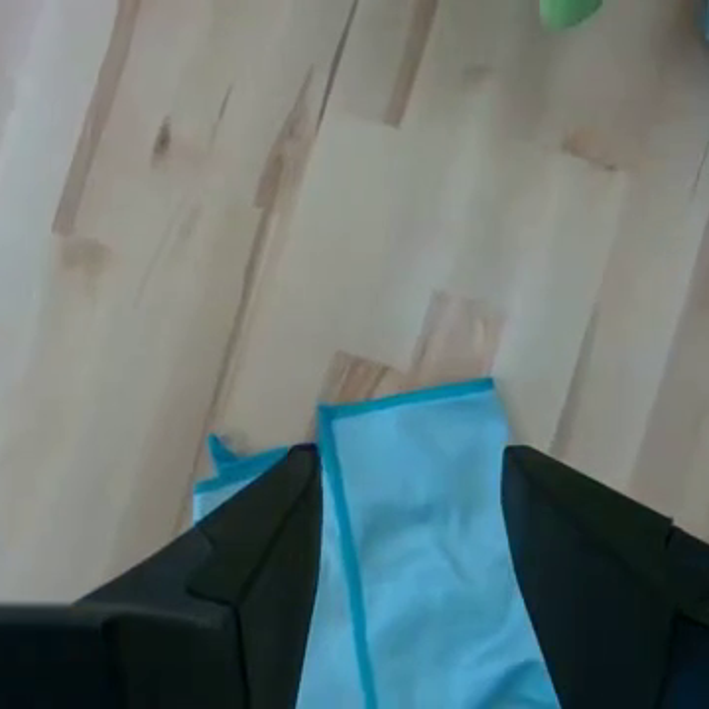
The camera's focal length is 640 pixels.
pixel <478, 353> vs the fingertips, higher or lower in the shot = higher
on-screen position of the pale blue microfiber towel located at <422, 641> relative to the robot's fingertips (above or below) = below
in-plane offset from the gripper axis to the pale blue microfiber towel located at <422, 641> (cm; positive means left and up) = [-2.4, -19.6]
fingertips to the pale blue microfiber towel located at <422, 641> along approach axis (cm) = 16.6
